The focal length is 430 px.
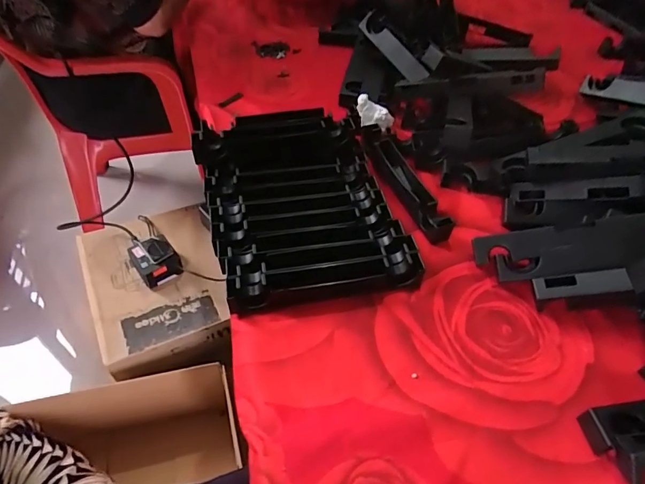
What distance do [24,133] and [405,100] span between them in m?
1.105

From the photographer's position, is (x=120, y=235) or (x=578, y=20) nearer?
(x=120, y=235)

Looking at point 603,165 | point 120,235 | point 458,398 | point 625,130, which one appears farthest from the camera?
point 120,235

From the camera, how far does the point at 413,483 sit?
1.066 ft

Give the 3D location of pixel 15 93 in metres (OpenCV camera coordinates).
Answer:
(-0.819, -0.396, 1.143)

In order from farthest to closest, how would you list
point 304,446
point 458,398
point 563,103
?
point 563,103
point 458,398
point 304,446

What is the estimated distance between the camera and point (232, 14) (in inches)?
34.62

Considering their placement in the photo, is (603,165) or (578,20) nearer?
(603,165)

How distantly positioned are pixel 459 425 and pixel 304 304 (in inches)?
6.97

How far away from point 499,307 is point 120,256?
27.30 inches

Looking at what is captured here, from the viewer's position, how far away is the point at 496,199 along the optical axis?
549 millimetres

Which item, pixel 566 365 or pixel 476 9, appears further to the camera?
pixel 476 9

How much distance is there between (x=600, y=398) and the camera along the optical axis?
376 millimetres

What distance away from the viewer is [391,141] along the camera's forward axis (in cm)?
59.8

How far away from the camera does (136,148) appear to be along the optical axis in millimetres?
888

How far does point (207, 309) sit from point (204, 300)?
0.025 m

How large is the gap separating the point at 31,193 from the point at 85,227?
572 mm

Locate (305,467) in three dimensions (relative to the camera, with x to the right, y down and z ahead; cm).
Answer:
(-1.3, 17.2, 32.8)

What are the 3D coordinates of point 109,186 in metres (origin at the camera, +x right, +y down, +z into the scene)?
(-0.634, -0.165, 1.280)

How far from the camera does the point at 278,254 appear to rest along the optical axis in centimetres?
43.6

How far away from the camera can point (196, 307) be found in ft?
2.553

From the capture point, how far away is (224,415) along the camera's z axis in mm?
828

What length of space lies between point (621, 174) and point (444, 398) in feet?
1.050
